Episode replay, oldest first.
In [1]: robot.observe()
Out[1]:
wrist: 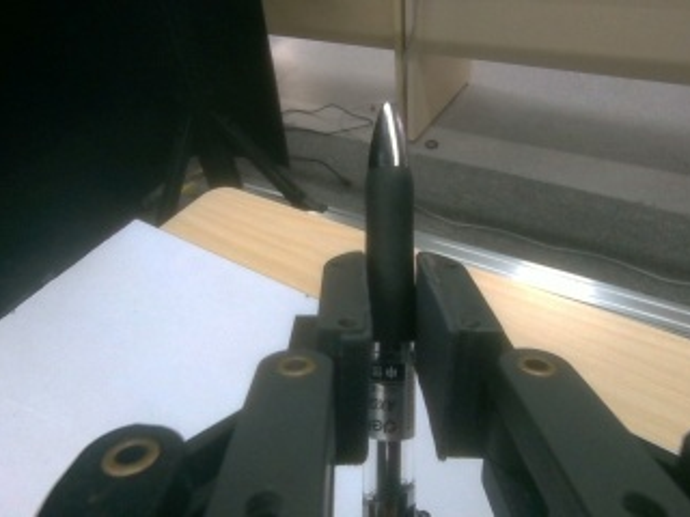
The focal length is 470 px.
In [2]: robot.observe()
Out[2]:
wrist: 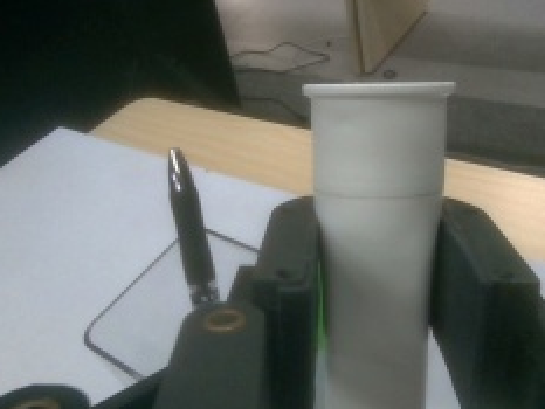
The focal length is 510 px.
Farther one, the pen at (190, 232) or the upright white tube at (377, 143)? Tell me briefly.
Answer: Probably the pen.
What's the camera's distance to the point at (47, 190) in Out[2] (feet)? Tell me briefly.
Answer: 1.5 ft, roughly.
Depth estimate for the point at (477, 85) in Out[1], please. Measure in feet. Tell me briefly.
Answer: Approximately 6.7 ft.
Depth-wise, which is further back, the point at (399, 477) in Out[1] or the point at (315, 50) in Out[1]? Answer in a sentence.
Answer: That would be the point at (315, 50) in Out[1].
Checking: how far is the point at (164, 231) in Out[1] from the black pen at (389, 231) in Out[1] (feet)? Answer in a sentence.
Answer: They're about 1.2 ft apart.
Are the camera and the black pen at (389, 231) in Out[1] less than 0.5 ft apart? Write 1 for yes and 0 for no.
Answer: 1
